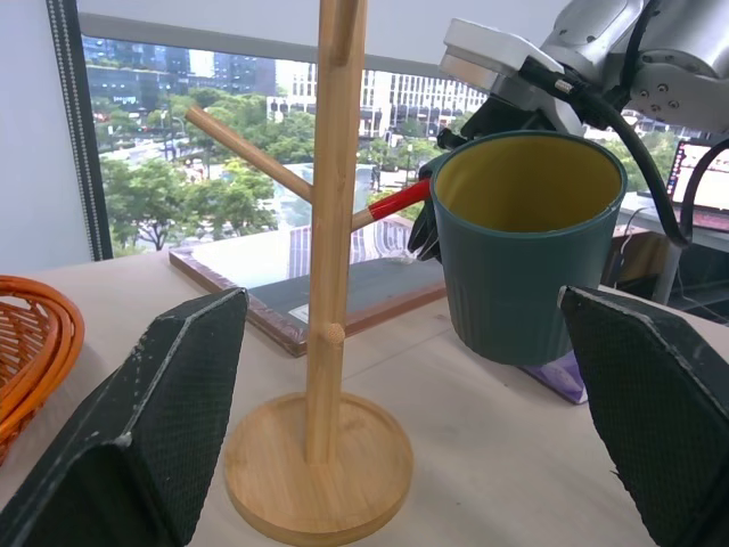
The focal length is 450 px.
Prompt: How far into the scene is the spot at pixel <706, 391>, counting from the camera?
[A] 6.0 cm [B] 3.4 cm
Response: [A] 6.0 cm

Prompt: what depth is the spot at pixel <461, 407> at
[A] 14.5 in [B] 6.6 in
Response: [A] 14.5 in

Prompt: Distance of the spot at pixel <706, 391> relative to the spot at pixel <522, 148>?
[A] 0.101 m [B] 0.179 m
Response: [B] 0.179 m

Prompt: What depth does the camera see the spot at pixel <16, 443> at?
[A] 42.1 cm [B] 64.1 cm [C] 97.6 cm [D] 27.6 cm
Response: [D] 27.6 cm

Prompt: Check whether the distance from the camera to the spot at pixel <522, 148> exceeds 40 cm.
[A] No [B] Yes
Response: [A] No

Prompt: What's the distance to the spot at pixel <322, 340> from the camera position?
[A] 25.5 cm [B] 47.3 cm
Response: [A] 25.5 cm

